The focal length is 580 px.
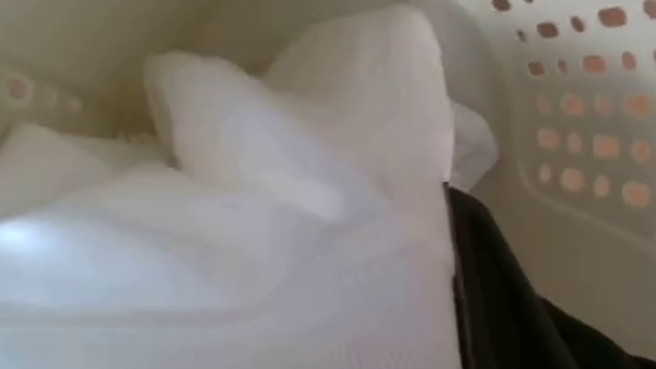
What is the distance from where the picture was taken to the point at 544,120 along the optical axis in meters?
0.468

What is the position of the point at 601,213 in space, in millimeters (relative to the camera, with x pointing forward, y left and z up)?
(414, -205, -21)

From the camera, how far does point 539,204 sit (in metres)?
0.462

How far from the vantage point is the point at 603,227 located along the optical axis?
408mm

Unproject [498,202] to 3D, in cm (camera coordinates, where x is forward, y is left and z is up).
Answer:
(49.2, -14.9, -1.6)

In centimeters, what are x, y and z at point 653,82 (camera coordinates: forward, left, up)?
(36.4, -21.4, 6.7)

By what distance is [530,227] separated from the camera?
455 millimetres

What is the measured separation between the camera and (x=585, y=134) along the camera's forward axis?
1.411 feet

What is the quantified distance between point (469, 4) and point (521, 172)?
0.145 meters

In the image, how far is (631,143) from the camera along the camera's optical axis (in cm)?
39.3

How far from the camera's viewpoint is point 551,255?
0.424 meters

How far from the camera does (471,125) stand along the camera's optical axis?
19.70 inches

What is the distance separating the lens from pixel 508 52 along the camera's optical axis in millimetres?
474
